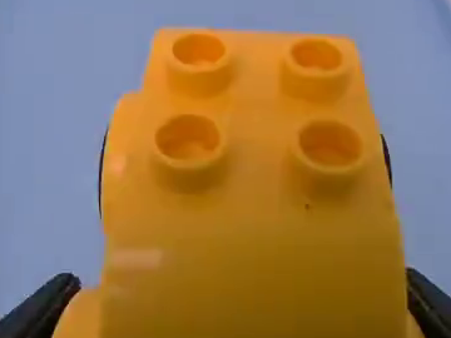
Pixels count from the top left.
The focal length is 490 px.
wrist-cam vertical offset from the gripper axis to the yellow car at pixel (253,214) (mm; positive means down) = -36
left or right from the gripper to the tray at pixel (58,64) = left
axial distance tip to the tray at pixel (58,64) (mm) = 177
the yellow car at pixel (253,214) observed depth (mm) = 61
